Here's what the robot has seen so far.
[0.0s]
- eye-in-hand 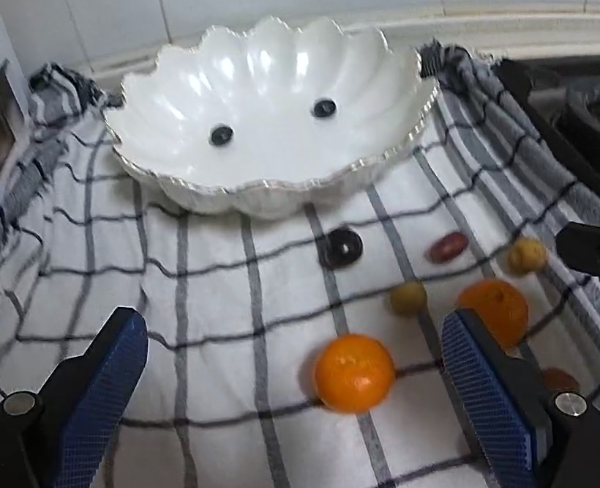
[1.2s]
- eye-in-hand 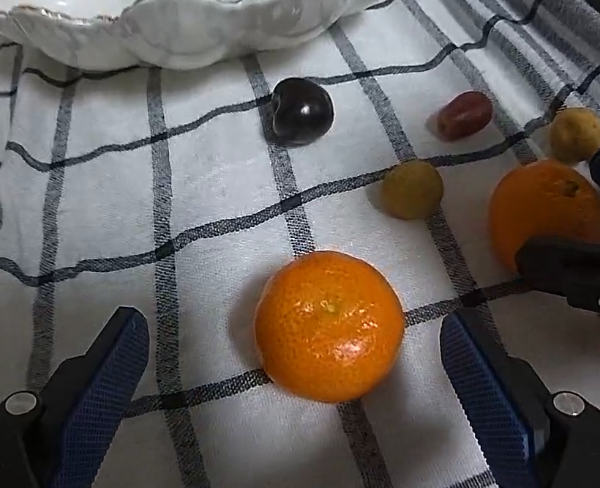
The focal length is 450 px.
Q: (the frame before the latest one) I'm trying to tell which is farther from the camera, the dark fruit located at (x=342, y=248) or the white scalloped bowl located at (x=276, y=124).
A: white scalloped bowl
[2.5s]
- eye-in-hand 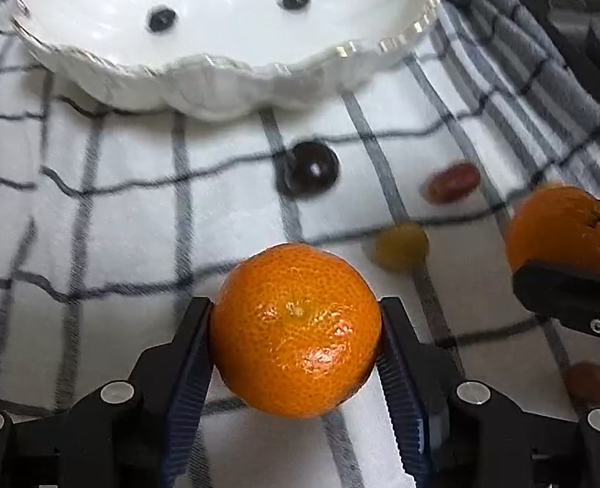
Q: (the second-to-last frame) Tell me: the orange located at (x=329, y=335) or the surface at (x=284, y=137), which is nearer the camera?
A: orange located at (x=329, y=335)
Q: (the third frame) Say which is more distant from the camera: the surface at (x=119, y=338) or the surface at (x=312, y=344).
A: surface at (x=119, y=338)
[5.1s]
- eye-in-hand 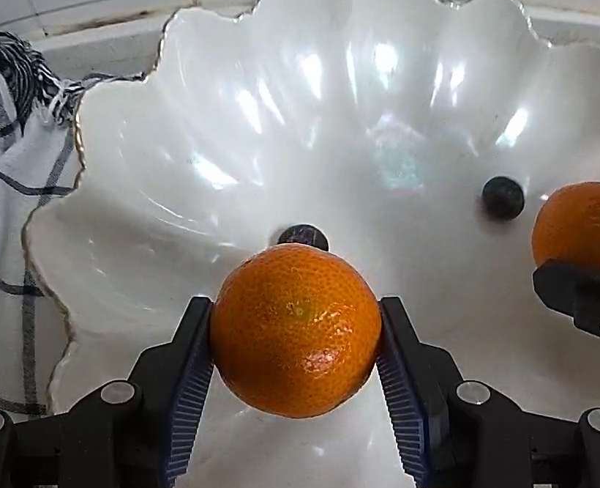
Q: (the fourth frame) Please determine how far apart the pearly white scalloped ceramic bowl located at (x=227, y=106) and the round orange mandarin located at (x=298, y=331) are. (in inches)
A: 5.5
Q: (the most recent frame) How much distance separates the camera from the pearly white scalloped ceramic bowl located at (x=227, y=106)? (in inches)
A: 8.0
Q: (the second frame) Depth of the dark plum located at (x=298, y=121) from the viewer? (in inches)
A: 7.0
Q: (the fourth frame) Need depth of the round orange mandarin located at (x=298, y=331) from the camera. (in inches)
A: 3.8
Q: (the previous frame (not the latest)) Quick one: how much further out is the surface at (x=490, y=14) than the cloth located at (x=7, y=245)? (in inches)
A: 3.8
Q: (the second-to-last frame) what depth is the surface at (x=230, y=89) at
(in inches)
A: 7.3
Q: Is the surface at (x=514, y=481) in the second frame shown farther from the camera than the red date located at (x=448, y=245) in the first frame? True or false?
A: false
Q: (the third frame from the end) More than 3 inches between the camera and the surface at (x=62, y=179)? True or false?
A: true
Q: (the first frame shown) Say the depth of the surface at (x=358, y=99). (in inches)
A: 16.9
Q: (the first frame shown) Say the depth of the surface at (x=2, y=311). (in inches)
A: 11.8
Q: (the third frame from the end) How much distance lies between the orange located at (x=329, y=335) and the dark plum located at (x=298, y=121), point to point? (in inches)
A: 3.8
